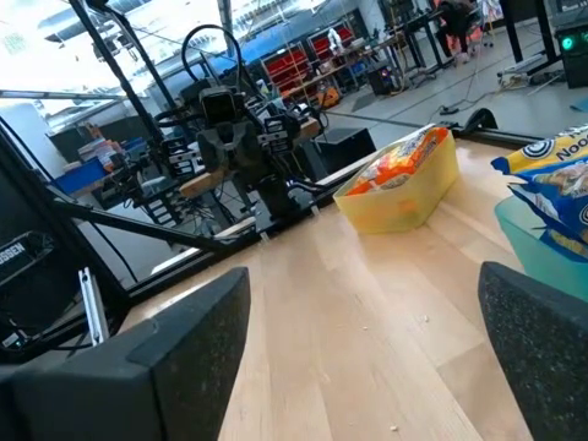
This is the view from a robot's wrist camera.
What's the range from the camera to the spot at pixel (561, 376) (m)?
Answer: 0.070
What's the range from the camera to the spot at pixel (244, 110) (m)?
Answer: 0.625
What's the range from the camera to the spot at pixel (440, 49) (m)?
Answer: 4.482
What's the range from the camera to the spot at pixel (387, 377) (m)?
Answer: 0.324
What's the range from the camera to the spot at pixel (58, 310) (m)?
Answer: 1.038
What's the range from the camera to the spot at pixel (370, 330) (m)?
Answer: 0.389
